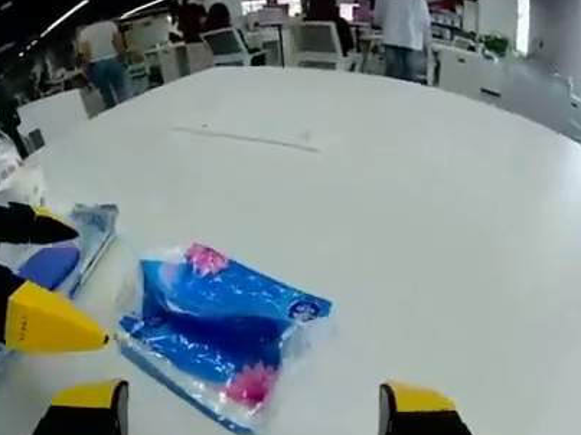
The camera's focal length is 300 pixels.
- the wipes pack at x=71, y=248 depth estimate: 259 millimeters
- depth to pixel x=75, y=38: 3934 millimeters
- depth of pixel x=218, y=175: 376 millimeters
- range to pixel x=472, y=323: 195 millimeters
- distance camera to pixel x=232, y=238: 278 millimeters
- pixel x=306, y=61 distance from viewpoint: 2393 millimeters
